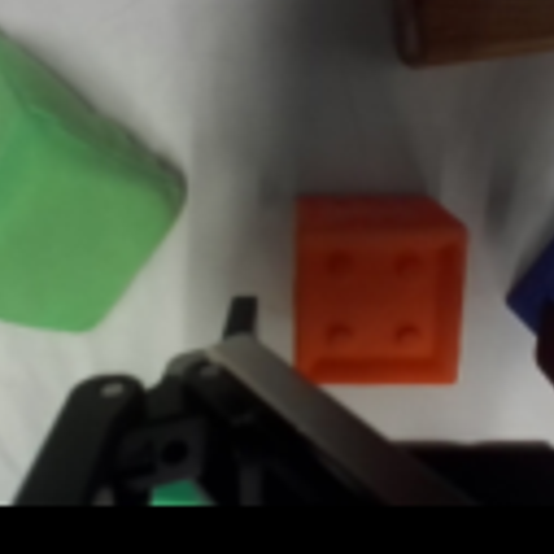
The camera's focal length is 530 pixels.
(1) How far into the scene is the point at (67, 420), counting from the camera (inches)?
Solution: About 3.7 in from the camera.
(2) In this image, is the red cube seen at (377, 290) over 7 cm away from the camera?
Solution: yep
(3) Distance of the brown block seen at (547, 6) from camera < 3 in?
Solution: nope
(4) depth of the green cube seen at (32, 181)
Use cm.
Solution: 16.8 cm or so.
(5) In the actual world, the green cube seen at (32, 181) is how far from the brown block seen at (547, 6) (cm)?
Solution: My estimate is 17.0 cm.
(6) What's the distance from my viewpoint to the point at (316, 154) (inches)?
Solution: About 8.2 in.
